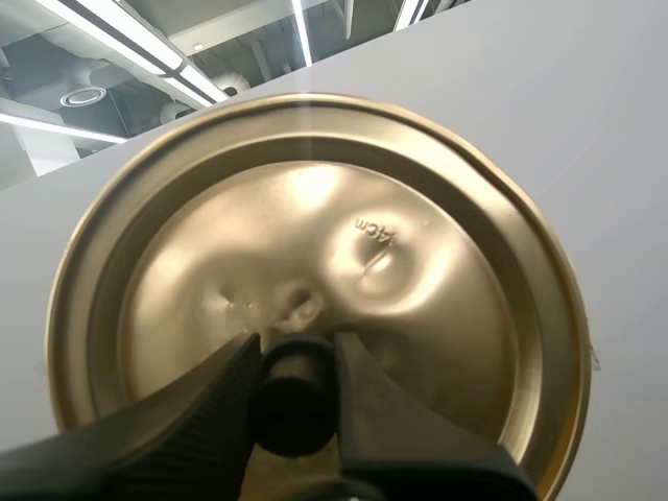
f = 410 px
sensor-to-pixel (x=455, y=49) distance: 331 mm
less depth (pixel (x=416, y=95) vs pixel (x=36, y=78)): pixel (x=416, y=95)
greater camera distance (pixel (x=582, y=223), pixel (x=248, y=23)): pixel (x=248, y=23)
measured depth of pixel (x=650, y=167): 319 mm
